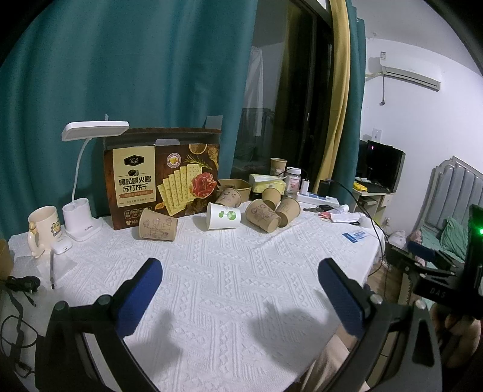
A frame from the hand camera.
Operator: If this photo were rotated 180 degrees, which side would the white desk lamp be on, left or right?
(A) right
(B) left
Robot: A
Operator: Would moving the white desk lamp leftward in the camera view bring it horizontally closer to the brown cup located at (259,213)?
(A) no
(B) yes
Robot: A
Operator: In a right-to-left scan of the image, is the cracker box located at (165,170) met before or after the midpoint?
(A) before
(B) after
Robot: B
